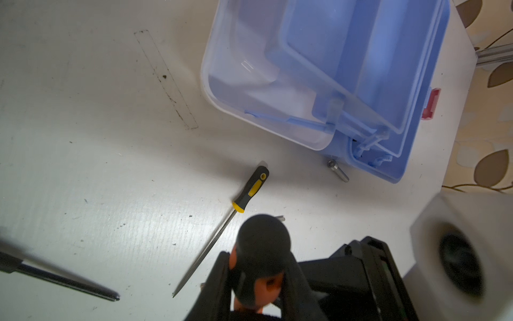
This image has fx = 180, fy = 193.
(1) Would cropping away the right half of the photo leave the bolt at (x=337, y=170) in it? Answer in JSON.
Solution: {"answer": "no"}
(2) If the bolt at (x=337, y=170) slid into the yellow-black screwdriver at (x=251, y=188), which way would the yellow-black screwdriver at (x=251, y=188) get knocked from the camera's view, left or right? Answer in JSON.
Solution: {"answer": "left"}
